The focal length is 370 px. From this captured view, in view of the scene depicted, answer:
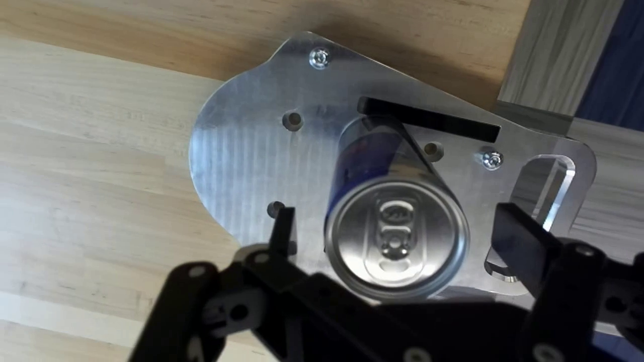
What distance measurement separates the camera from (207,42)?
0.860 feet

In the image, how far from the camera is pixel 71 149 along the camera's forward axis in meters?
0.296

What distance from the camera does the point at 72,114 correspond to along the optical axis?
0.287m

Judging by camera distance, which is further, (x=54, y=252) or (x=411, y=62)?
(x=54, y=252)

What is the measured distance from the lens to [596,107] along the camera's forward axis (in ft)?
3.249

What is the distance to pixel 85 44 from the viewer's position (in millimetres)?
269

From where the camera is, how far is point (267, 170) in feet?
0.883

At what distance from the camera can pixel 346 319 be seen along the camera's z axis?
0.080 metres

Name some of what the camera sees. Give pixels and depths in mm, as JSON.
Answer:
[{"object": "can", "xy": [392, 214], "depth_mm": 138}]

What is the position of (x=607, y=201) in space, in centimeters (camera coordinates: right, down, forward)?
(81.8, 7.3, 106.8)

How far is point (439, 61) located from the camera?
0.835 feet

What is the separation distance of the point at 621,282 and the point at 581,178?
0.583ft

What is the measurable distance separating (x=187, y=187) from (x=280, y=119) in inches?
4.09

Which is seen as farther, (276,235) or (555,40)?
(555,40)

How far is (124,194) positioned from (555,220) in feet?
1.104

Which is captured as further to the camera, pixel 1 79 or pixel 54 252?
pixel 54 252

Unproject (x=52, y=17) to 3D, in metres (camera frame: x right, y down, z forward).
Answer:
(-0.197, -0.115, 0.265)

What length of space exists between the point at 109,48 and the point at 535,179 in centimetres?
32.1
